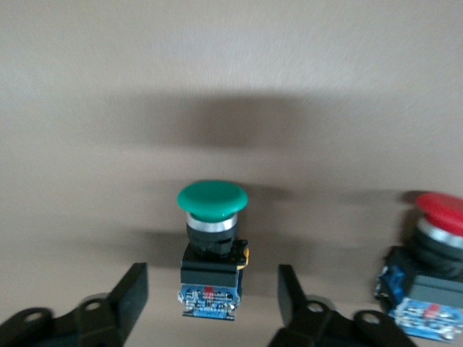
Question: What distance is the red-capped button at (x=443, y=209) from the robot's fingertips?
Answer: Approx. 12.8 cm.

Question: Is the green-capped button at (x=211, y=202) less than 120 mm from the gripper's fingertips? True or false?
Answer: True.

